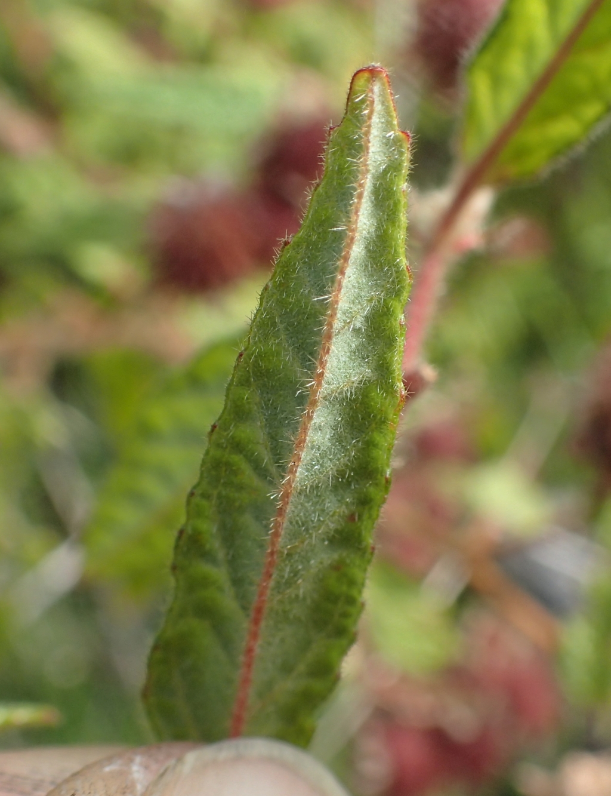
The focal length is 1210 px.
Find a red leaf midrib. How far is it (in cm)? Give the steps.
Location: (297, 449)
Endpoints: (230, 735), (369, 91)
Size in the image = √((369 − 230)² + (735 − 91)²) = 659 px
Actual size ≈ 4.1 cm
Distance from the camera = focal length × actual size / size in the image = 1210 × 4.1 / 659 = 7.5 cm
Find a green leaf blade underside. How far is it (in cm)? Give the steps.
Location: (298, 458)
Endpoints: (226, 735), (383, 71)
Size in the image = √((383 − 226)² + (735 − 71)²) = 682 px
Actual size ≈ 4.2 cm
Distance from the camera = focal length × actual size / size in the image = 1210 × 4.2 / 682 = 7.5 cm
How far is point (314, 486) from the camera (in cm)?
7.5
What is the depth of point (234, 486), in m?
0.076
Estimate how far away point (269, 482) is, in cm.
7.6
